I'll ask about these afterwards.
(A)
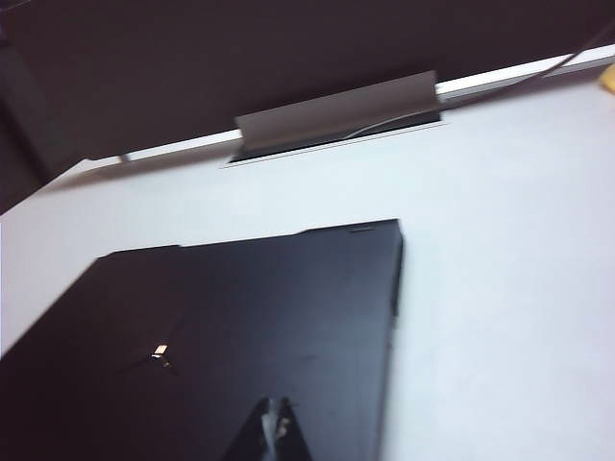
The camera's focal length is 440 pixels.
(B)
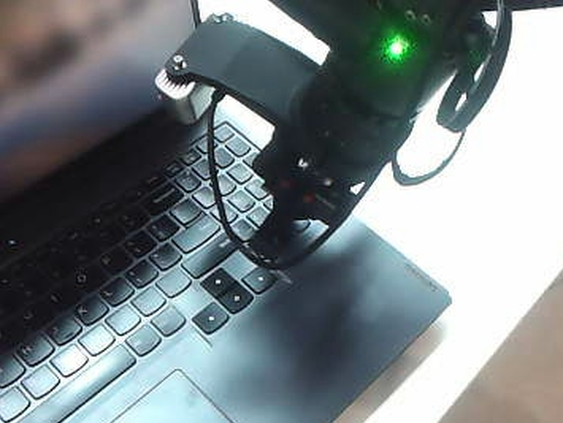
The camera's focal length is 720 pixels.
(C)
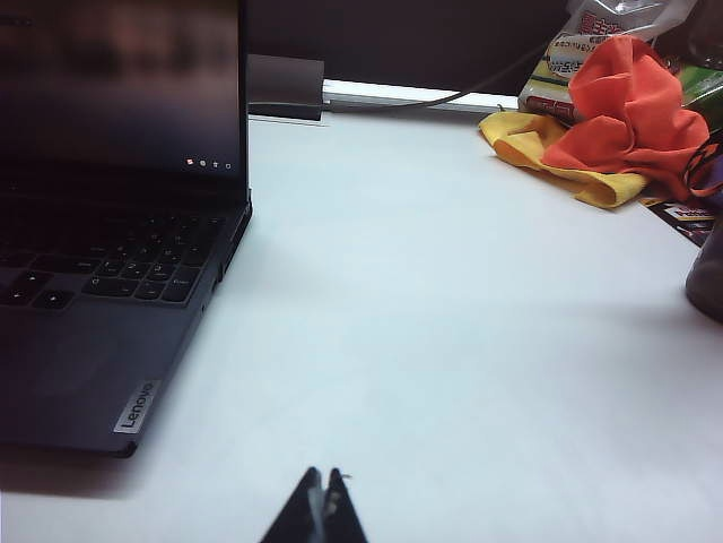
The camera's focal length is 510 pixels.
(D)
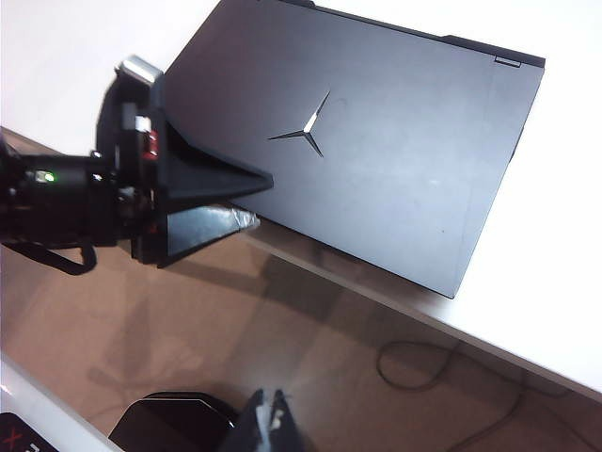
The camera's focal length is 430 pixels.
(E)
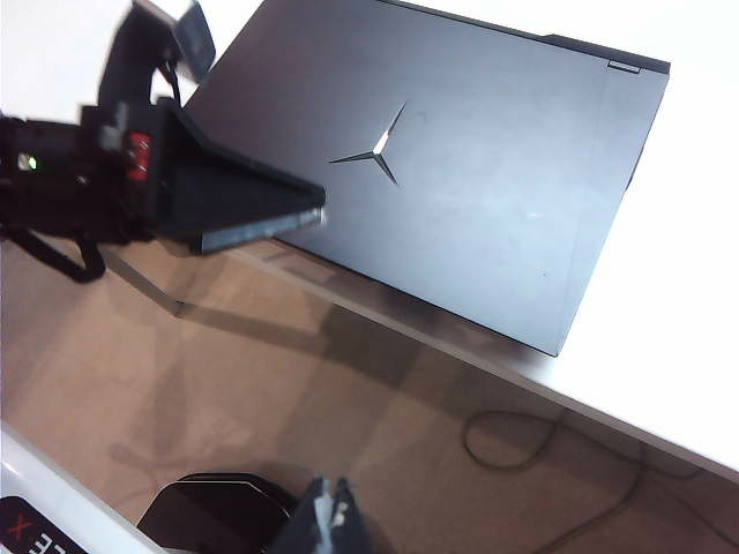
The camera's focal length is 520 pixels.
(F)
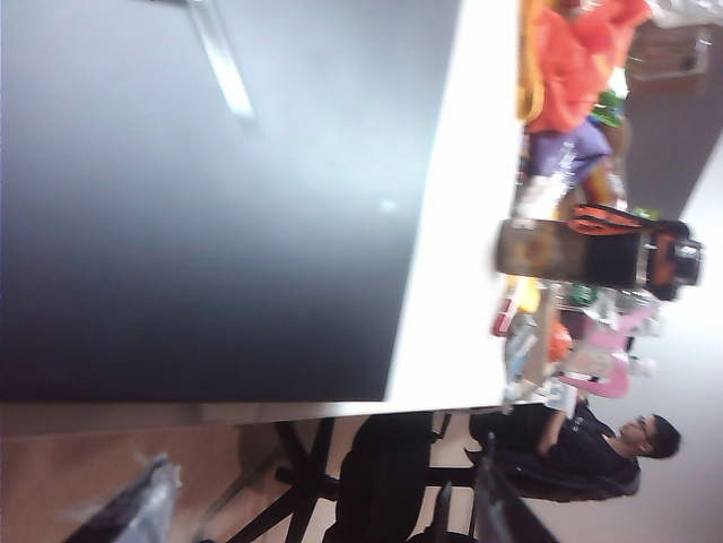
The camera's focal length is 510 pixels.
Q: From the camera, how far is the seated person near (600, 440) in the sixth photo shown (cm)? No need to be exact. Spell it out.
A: two hundred ninety-three centimetres
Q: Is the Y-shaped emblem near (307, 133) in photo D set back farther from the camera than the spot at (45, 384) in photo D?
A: no
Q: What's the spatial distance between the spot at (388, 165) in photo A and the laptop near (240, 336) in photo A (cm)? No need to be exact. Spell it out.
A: thirty-four centimetres
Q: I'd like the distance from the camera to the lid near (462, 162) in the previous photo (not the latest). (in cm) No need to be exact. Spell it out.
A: forty centimetres
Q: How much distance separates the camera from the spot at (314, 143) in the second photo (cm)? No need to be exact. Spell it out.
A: thirty-eight centimetres
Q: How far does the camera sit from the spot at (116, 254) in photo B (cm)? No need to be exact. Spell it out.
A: forty-seven centimetres
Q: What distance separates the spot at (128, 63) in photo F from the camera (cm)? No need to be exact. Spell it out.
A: eleven centimetres
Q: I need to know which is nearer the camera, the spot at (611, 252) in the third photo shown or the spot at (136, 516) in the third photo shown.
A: the spot at (136, 516) in the third photo shown
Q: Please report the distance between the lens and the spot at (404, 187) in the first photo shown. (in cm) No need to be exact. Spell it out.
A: fifty-two centimetres
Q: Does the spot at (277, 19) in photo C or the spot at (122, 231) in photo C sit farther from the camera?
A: the spot at (277, 19) in photo C
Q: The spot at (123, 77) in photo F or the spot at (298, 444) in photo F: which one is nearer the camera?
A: the spot at (123, 77) in photo F
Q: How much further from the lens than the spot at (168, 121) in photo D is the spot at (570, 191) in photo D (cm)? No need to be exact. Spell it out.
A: twelve centimetres
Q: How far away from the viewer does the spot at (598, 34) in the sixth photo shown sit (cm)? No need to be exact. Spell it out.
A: sixty-four centimetres
